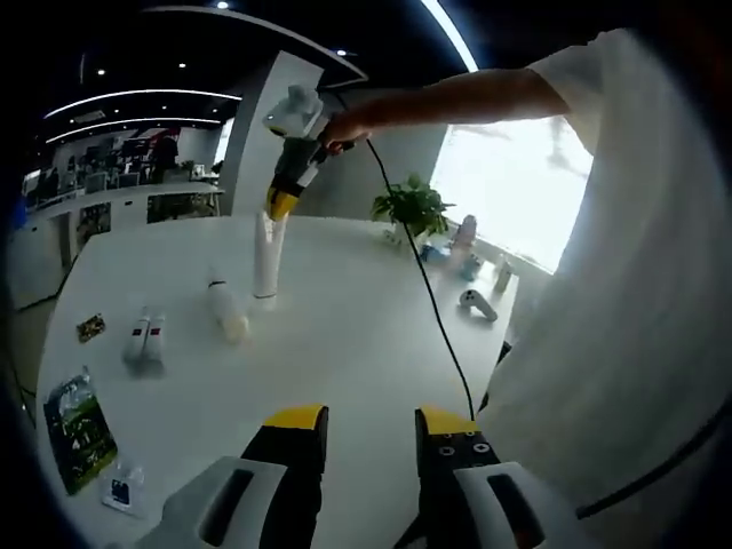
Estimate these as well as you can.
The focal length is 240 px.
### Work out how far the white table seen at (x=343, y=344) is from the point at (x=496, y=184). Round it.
~239 cm

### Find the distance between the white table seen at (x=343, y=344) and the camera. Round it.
About 39 cm from the camera.

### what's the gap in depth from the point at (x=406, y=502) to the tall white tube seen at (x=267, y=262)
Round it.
Something like 18 cm.

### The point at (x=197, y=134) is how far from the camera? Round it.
That's 363 cm.

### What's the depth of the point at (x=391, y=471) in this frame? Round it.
Around 21 cm.

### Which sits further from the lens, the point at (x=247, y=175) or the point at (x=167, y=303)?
The point at (x=247, y=175).

